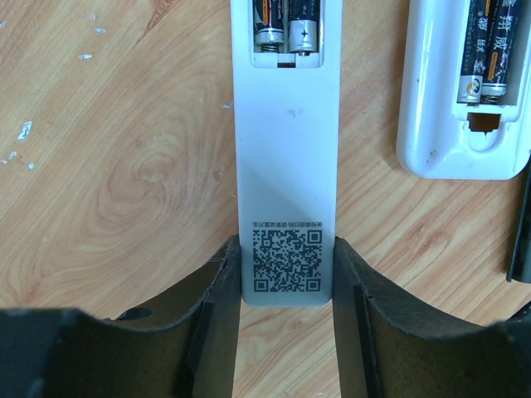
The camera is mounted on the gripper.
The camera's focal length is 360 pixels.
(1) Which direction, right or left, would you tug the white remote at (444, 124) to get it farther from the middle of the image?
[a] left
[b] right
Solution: [b]
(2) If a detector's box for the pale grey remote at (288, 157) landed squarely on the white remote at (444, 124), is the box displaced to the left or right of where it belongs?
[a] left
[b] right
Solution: [b]
